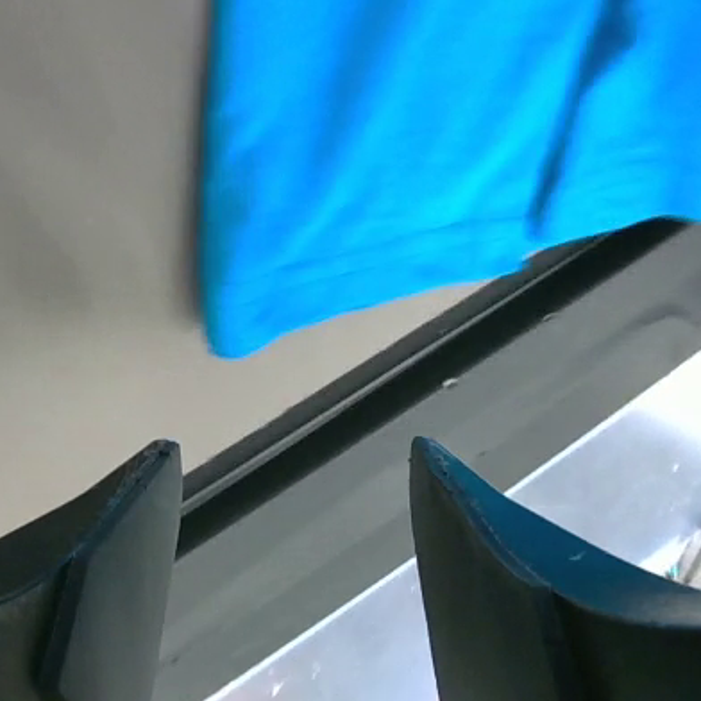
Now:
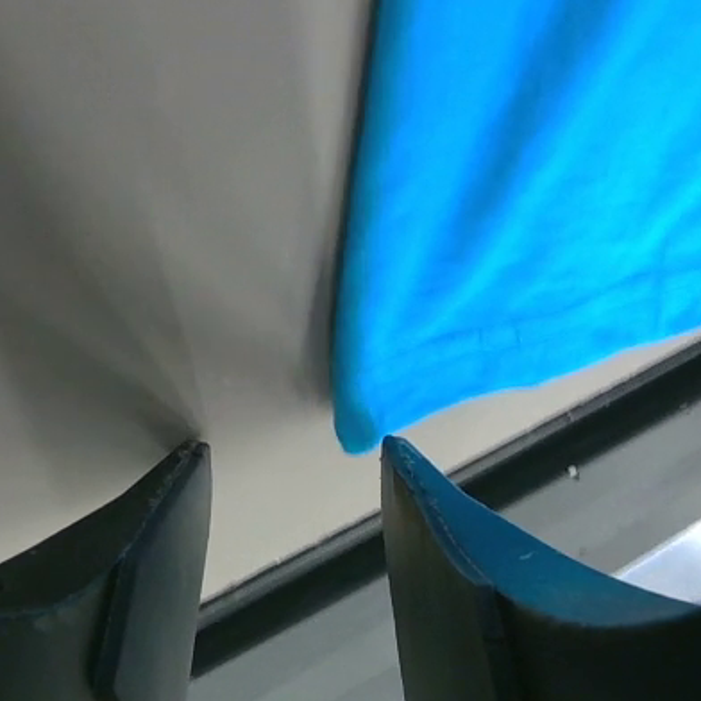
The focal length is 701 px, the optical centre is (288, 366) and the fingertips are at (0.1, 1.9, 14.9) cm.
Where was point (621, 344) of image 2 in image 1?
[445, 279]
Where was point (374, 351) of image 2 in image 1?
[236, 274]
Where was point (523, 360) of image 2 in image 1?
[363, 286]
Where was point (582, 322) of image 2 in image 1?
[412, 257]
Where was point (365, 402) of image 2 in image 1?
[232, 318]
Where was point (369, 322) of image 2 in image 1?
[230, 249]
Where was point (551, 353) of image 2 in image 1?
[387, 281]
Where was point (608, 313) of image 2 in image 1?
[434, 252]
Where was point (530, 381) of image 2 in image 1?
[362, 306]
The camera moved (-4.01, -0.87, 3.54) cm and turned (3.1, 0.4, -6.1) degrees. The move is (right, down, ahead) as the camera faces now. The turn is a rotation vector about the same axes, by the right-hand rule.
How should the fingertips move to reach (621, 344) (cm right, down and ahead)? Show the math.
In image 1: (445, 279)
Lens distortion: small
With the camera's turn undone = (445, 279) rotated by (-3.1, -0.4, 6.1) degrees = (445, 334)
Disparity in x = 445 - 621 = -176 px
Pixels from centre = 445 - 288 = 157 px
Depth = (focal length * move right - pixels from centre * move ahead) / disparity = (701 * (-4.01) - 157 * 3.54) / (-176) = (-2811.01 - 555.78) / (-176) = -3366.79 / (-176) = 19.1 cm
Right of the camera = (x - centre x) * depth / focal length = (621 - 288) * 19.1 / 701 = 9.1 cm
Down from the camera = (y - centre y) * depth / focal length = (344 - 366) * 19.1 / 701 = -0.6 cm
From the fingertips = (right, down, depth) - fingertips = (9.1, -0.6, 19.1) - (0.1, 1.9, 14.9) = (9.0, -2.5, 4.2) cm
Between the fingers? no
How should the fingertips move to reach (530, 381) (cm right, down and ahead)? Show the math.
In image 1: (362, 306)
Lens distortion: small
With the camera's turn undone = (362, 306) rotated by (-3.1, -0.4, 6.1) degrees = (361, 352)
Disparity in x = 361 - 530 = -169 px
Pixels from centre = 361 - 288 = 73 px
Depth = (focal length * move right - pixels from centre * move ahead) / disparity = (701 * (-4.01) - 73 * 3.54) / (-169) = (-2811.01 - 258.42) / (-169) = -3069.43 / (-169) = 18.2 cm
Right of the camera = (x - centre x) * depth / focal length = (530 - 288) * 18.2 / 701 = 6.3 cm
Down from the camera = (y - centre y) * depth / focal length = (381 - 366) * 18.2 / 701 = 0.4 cm
From the fingertips = (right, down, depth) - fingertips = (6.3, 0.4, 18.2) - (0.1, 1.9, 14.9) = (6.2, -1.5, 3.3) cm
Between the fingers? no
